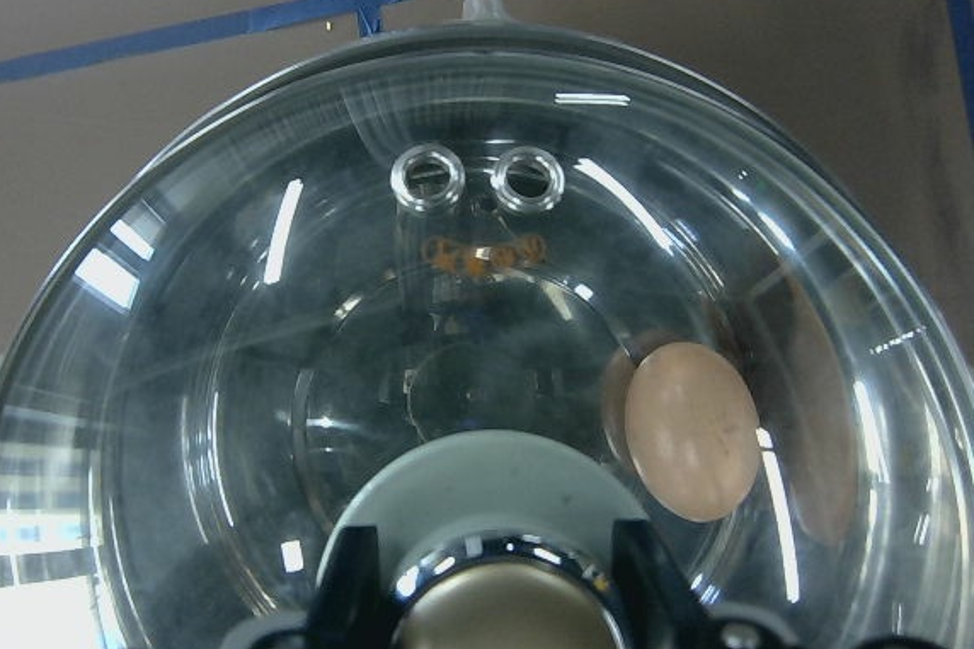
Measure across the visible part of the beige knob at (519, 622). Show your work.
Physical size: about 3.4 cm
Edges: (401, 622), (608, 622)
Size in pixels = 608 - 401 = 207 px
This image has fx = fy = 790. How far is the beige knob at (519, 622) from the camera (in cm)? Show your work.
Depth = focal length * physical size / size in pixels = 790 * 3.4 / 207 = 13.0 cm
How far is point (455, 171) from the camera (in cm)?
22.3
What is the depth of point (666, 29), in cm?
32.7
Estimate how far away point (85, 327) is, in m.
0.20
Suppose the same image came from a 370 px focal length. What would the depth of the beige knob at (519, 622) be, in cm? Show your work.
Depth = focal length * physical size / size in pixels = 370 * 3.4 / 207 = 6.1 cm
